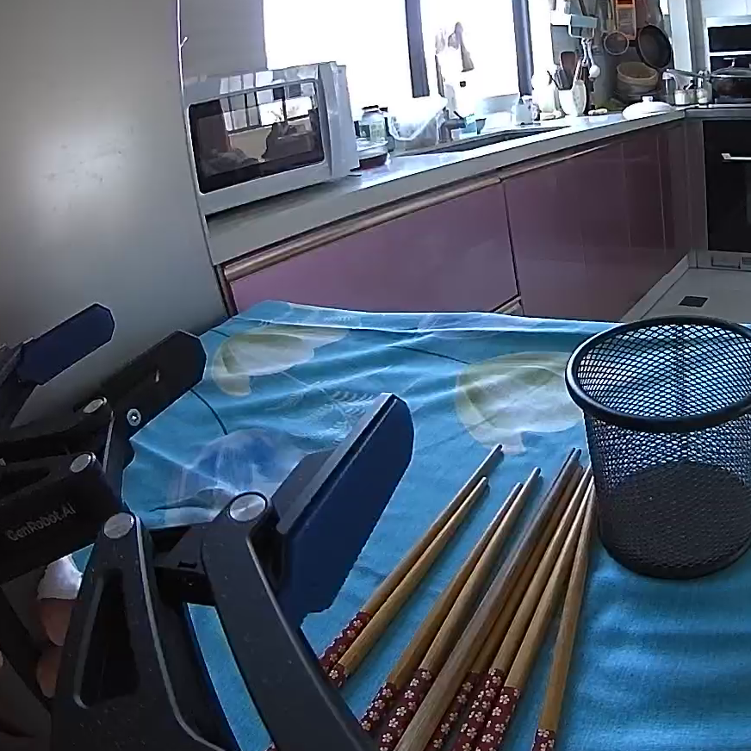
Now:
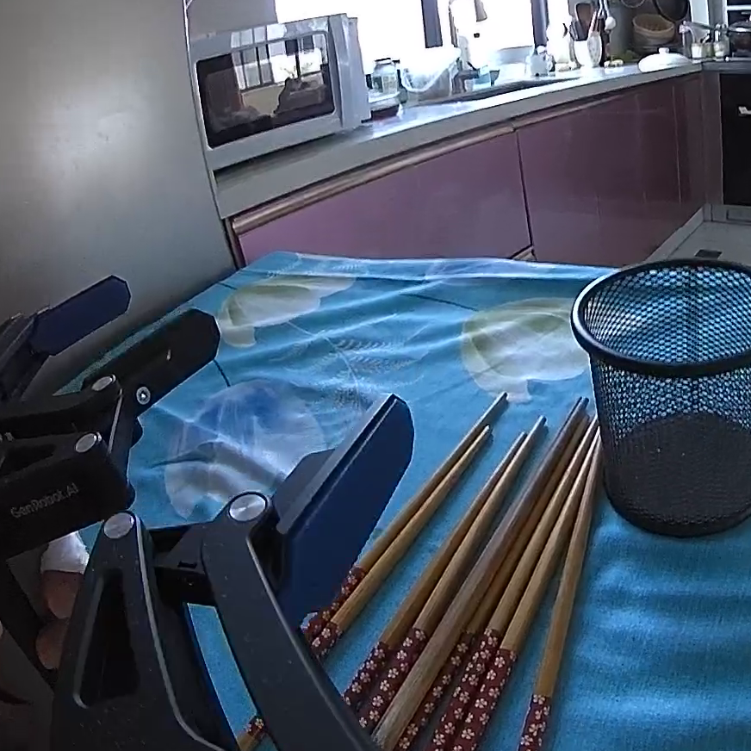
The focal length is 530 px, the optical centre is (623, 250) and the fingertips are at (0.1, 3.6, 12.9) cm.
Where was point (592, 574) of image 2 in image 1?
[590, 616]
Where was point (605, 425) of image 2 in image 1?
[598, 476]
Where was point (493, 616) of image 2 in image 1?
[497, 656]
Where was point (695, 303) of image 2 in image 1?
[683, 358]
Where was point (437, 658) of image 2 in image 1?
[443, 696]
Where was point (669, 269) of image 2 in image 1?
[657, 328]
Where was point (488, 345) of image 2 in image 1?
[482, 398]
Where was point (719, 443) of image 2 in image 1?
[709, 491]
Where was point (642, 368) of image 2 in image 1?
[634, 422]
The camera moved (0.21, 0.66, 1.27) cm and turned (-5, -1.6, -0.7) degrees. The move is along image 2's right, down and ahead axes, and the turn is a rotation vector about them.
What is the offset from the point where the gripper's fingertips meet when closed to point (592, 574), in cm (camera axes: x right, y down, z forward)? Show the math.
In image 1: (590, 616)
Lens distortion: too large to triangulate
Depth ≈ 19.6 cm
Right of the camera ≈ -1.3 cm
Down from the camera ≈ 13.8 cm
From the fingertips = (right, down, depth) − fingertips = (-1.3, 13.8, 19.6) − (0.1, 3.6, 12.9) = (-1.4, 10.2, 6.7) cm
Between the fingers? no
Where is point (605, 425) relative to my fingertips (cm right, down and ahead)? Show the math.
In image 1: (598, 476)
Lens distortion: too large to triangulate
Depth ≈ 21.4 cm
Right of the camera ≈ -0.8 cm
Down from the camera ≈ 7.3 cm
From the fingertips = (right, down, depth) − fingertips = (-0.8, 7.3, 21.4) − (0.1, 3.6, 12.9) = (-0.9, 3.7, 8.5) cm
Between the fingers? no
